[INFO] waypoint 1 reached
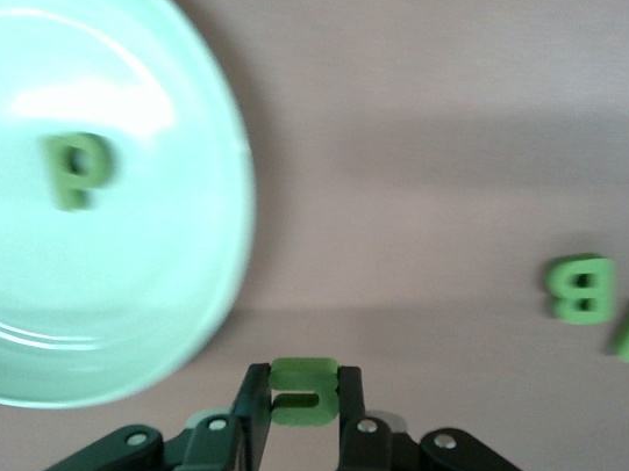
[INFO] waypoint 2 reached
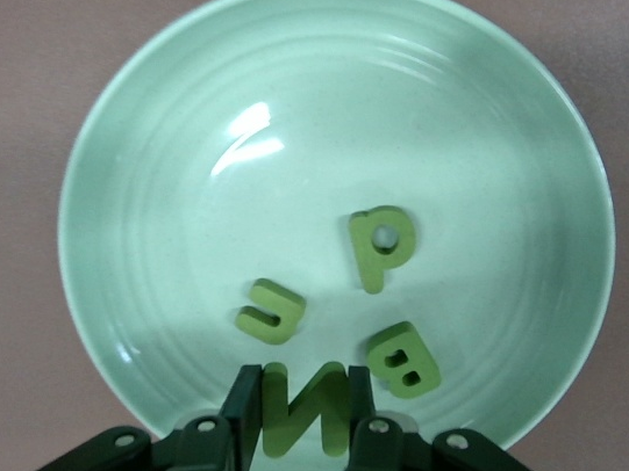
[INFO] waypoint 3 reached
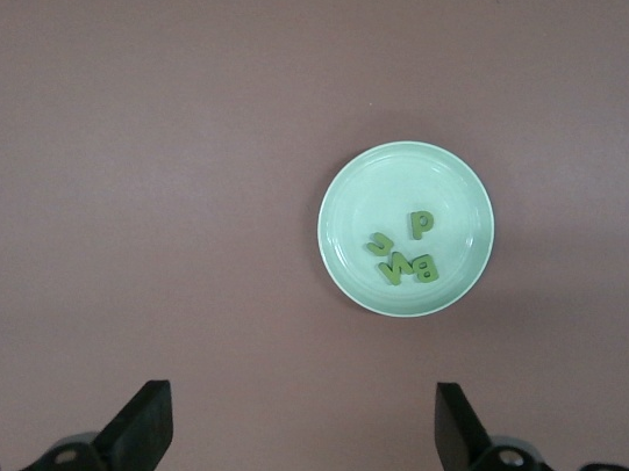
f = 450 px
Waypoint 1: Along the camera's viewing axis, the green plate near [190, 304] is 20.2 centimetres out.
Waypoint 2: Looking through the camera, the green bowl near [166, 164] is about 17.7 centimetres away.
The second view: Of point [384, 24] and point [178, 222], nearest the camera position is point [384, 24].
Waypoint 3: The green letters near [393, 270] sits 52.5 centimetres from the camera.
